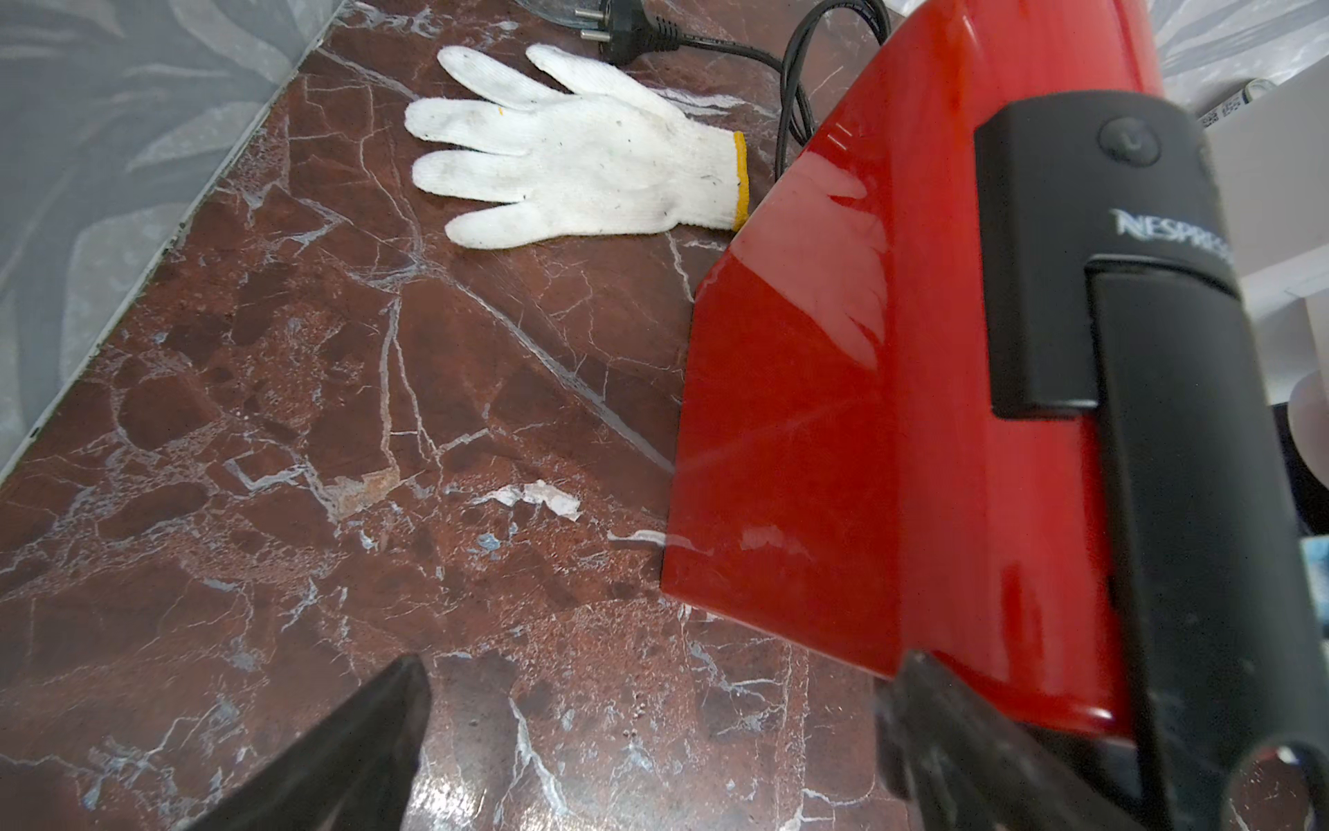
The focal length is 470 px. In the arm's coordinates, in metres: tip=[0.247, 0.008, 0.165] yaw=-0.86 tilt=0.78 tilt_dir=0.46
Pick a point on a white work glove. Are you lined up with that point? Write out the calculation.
White work glove: pixel (597, 160)
Spot straight below the gripper: (588, 604)
Offset right in the image ≈ -0.006 m
Offset up in the image ≈ 0.248 m
Image right, in the arm's axes = (cos(yaw), sin(yaw)) = (cos(-0.86), sin(-0.86)) = (0.652, -0.758)
Image up, in the arm's axes = (-sin(yaw), cos(yaw)) = (0.758, 0.652)
Move = offset right * image right + offset up * image up = -0.006 * (0.652, -0.758) + 0.248 * (0.758, 0.652) = (0.184, 0.166) m
New position = tip + move = (0.247, 0.008) + (0.184, 0.166) = (0.431, 0.174) m
Length of the move = sqrt(0.184^2 + 0.166^2) = 0.248 m
Lined up (within 0.02 m)? 0.248 >= 0.02, so no
